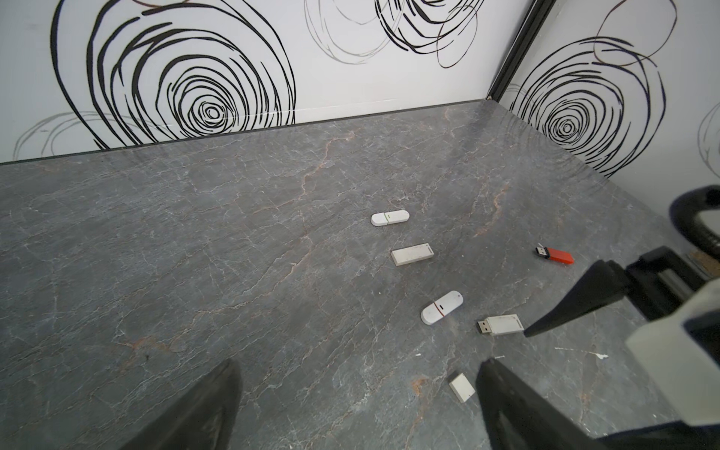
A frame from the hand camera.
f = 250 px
After a pan to centre the red drive at (557, 255) that goes twice as far as needed, on which side of centre does the red drive at (557, 255) end up, left or right?
left

If the robot collected items in top-down order as shown in the photo, which of the red drive at (557, 255) or the open white drive at (503, 324) would be collected earlier?
the red drive

To drag a selection box from the center of the red drive at (557, 255) to the center of the open white drive at (503, 324) in top-origin pixel coordinates, would the y displacement be positive or negative?
positive

